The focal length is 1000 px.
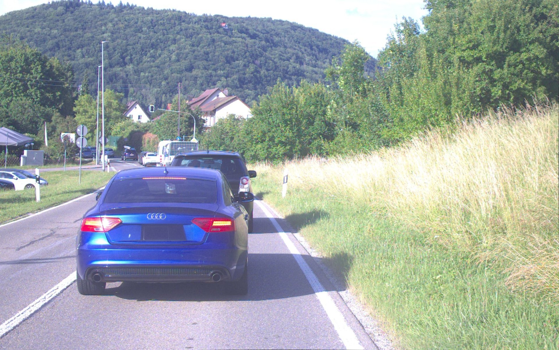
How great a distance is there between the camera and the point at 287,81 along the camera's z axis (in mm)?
74062

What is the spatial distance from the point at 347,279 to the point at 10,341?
5.20 metres

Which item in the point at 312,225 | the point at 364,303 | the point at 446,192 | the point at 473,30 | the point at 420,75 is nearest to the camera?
the point at 364,303

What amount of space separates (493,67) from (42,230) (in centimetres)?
2456

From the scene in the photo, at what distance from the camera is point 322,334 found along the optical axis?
8.63 metres

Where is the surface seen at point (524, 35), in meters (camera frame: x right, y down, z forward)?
(10.13, -5.53, 40.94)

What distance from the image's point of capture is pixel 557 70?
40.9 m

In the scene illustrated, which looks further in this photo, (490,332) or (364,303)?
(364,303)

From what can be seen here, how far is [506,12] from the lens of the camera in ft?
132

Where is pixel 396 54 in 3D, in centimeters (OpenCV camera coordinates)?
(555, -543, 4654)

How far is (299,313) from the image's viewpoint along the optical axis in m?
9.74

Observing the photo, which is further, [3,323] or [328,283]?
[328,283]

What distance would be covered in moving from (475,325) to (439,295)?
1668 mm

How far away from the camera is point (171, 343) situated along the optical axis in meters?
8.19

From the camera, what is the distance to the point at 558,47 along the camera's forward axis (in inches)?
1605

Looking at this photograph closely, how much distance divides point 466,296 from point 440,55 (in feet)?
107

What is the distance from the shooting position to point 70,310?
9827 mm

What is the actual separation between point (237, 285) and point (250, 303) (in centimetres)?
28

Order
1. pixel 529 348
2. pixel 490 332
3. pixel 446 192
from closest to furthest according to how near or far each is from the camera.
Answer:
1. pixel 529 348
2. pixel 490 332
3. pixel 446 192

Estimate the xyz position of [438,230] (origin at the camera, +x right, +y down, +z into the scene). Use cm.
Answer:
(226, 82, 1398)

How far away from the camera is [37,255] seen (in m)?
14.9

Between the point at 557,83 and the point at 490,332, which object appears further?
the point at 557,83

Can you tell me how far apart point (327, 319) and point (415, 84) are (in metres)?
25.3
